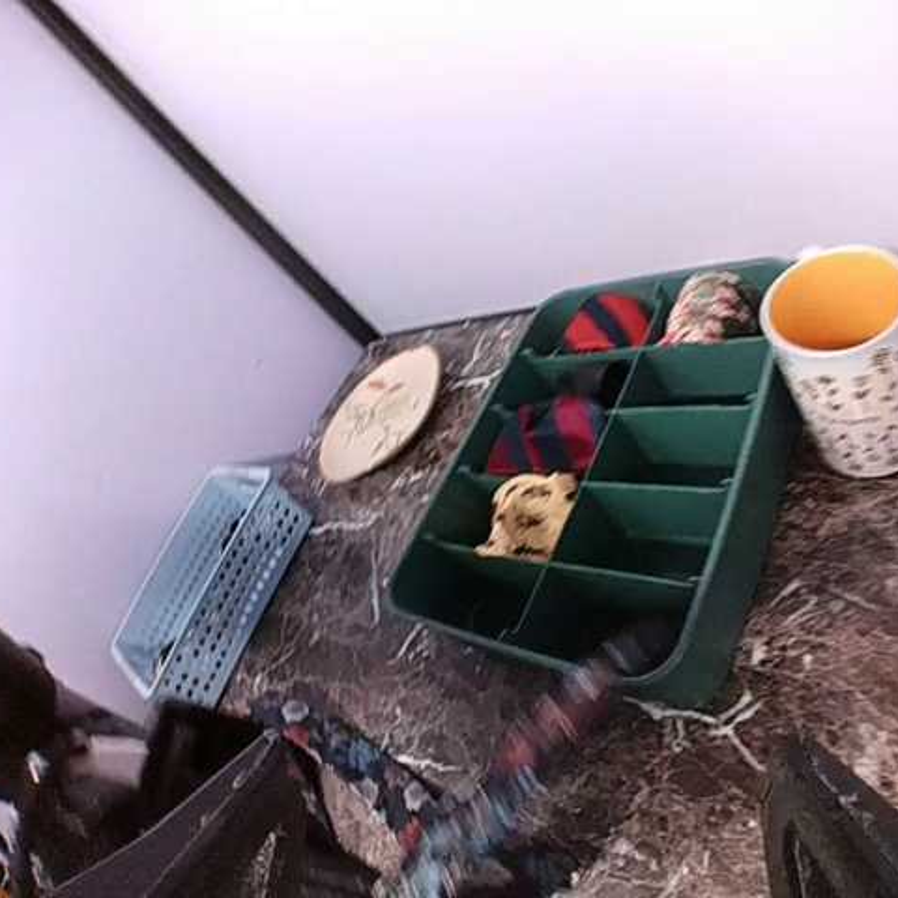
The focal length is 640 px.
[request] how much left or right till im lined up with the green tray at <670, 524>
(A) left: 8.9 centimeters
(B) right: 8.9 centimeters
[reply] B
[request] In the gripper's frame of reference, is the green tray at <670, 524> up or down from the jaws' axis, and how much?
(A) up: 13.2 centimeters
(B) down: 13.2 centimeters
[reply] B
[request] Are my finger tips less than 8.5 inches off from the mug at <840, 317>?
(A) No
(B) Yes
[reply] A
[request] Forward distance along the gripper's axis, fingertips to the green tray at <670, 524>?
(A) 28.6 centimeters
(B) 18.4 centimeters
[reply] A
